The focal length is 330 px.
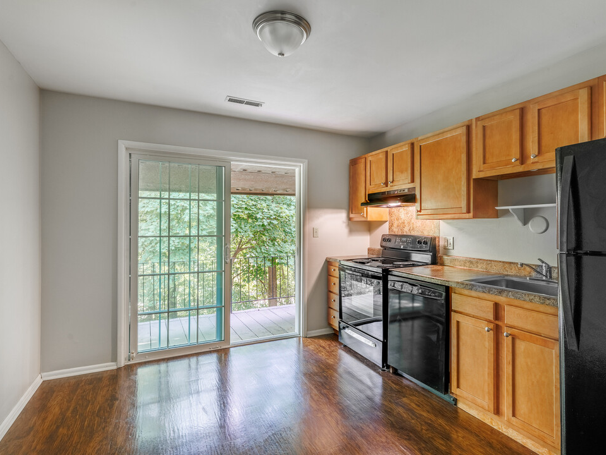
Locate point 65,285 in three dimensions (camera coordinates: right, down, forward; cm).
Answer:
(-202, 50, 295)

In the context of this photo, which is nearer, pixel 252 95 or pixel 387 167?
pixel 252 95

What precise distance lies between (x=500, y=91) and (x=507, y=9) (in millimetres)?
1058

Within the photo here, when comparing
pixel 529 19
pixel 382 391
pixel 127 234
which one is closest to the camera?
pixel 529 19

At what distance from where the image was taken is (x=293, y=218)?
6327mm

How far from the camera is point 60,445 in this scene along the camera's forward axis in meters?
2.05

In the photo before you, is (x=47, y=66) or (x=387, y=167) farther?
(x=387, y=167)

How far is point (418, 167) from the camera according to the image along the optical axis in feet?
10.1

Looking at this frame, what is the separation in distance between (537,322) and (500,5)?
5.58 ft

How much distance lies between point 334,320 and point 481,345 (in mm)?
1938

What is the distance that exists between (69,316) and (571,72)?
428 centimetres

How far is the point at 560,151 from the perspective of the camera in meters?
1.57

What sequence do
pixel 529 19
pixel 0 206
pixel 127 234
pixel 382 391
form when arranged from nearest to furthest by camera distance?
pixel 529 19 < pixel 0 206 < pixel 382 391 < pixel 127 234

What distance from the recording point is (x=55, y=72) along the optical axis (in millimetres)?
2558

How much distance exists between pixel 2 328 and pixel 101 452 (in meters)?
1.02

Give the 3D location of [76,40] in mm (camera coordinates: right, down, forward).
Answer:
(-1389, -1146, 2114)

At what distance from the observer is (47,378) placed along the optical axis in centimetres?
290

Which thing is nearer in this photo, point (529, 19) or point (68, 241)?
point (529, 19)

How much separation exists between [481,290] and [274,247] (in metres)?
4.49

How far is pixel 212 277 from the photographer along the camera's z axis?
3.51 metres

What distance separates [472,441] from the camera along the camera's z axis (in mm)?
1955

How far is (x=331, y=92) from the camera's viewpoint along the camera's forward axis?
9.30 feet

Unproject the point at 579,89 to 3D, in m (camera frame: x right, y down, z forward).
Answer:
(1.61, -0.80, 1.87)
